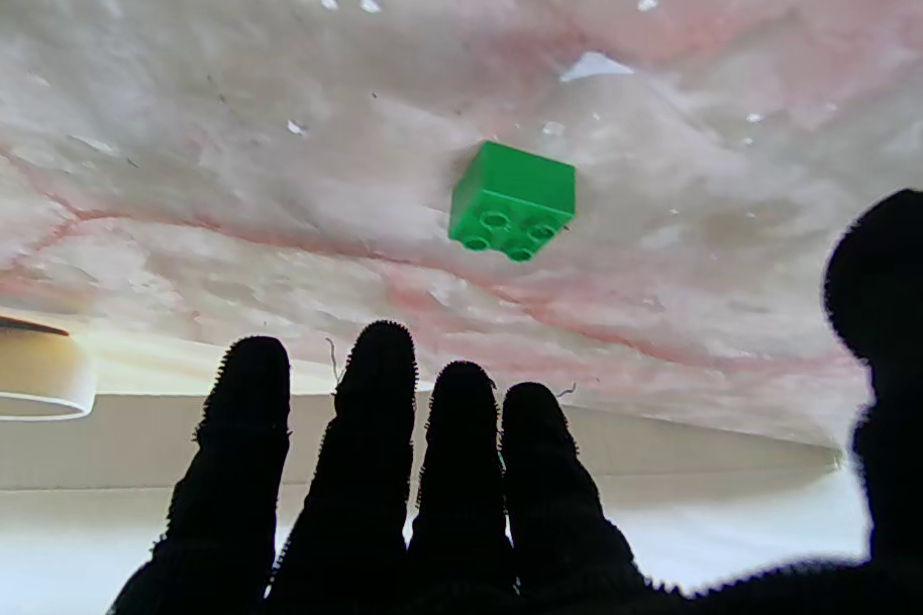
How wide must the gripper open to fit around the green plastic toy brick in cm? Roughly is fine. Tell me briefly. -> It's about 4 cm across.
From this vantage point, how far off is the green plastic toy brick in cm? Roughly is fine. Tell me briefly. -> Its depth is about 17 cm.
